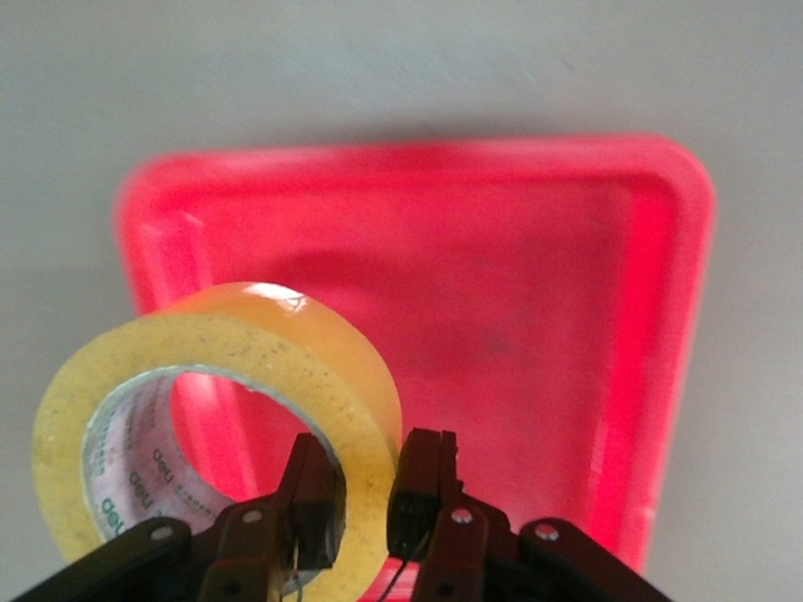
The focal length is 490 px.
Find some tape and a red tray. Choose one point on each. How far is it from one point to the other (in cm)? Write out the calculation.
Tape: at (113, 469), depth: about 15.1 cm
Red tray: at (520, 276), depth: about 25.3 cm
Offset in the image plane: about 16.5 cm
Depth offset = 25.3 - 15.1 = 10.2 cm
Total distance = sqrt(offset in the image plane^2 + depth offset^2) = sqrt(16.5^2 + 10.2^2) = 19.4 cm
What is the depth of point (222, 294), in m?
0.146
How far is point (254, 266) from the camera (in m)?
0.252
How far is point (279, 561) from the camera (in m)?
0.099
